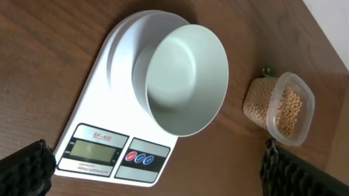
**Question:** How far ahead along the tool axis is the bowl at column 187, row 78 from the TCP?
A) 4 in B) 8 in
**Answer:** B) 8 in

**Question:** quick check: the bowl at column 187, row 78 left or right of the tool tip
A) right B) left
**Answer:** A) right

